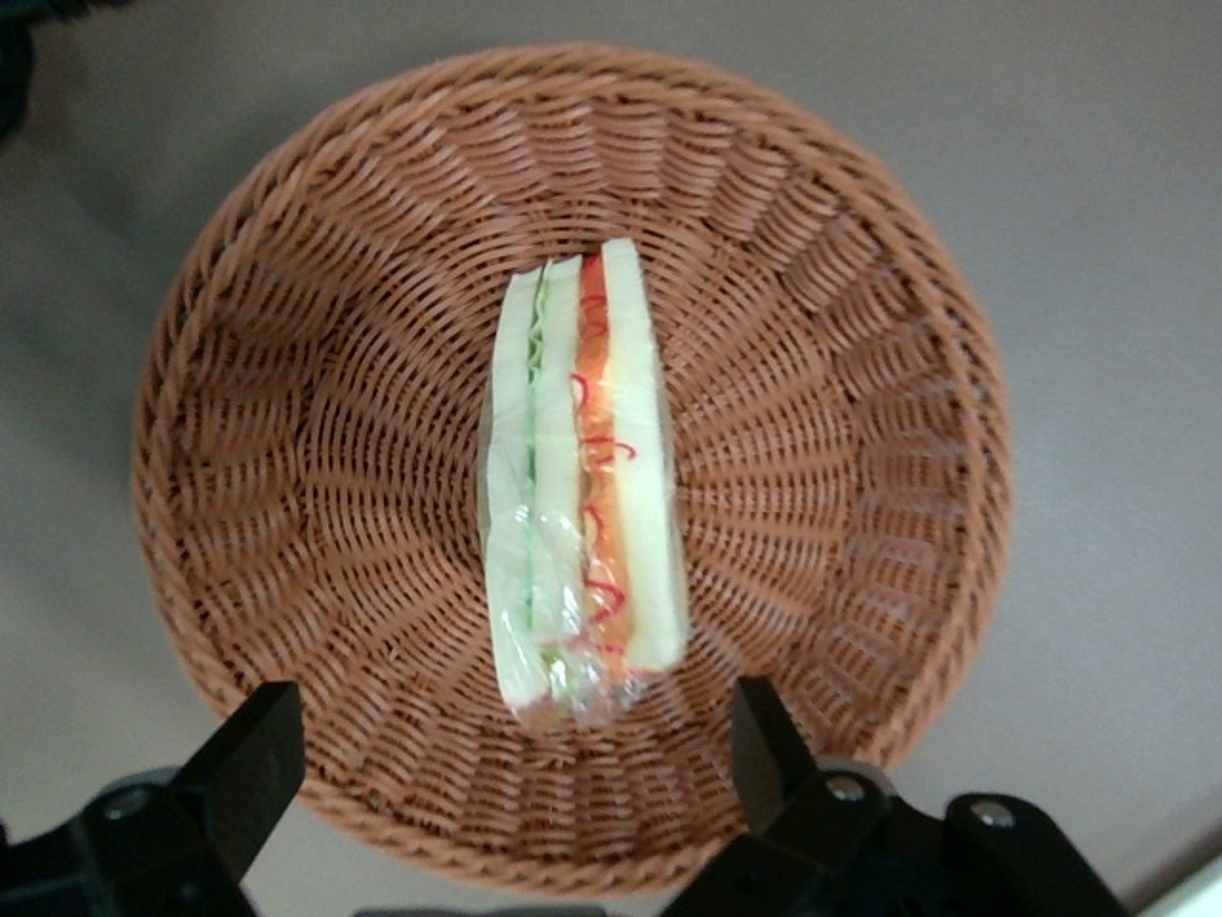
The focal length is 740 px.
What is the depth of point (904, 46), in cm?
26.9
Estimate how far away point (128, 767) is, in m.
0.33
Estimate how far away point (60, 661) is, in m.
0.32
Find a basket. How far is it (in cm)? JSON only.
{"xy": [231, 342], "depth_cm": 25.2}
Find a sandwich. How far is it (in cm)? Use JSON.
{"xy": [583, 488], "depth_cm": 20.1}
